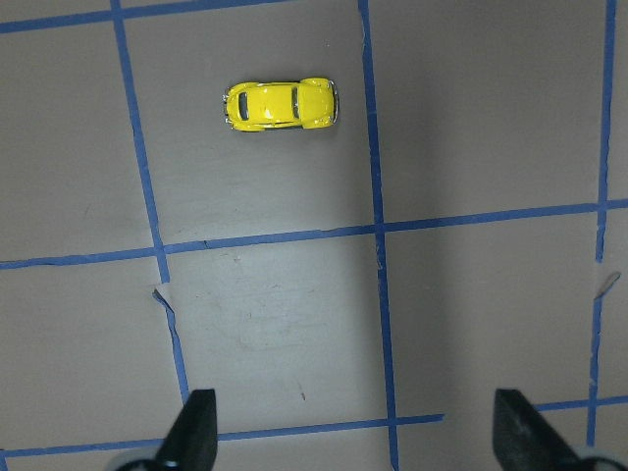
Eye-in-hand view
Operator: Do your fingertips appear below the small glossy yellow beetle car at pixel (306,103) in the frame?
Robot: Yes.
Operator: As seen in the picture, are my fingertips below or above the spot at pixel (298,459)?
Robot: In the picture, the fingertips are above the spot at pixel (298,459).
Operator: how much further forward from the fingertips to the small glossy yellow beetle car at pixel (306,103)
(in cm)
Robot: About 30 cm.
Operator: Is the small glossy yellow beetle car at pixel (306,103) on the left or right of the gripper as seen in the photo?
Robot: Left, I think.
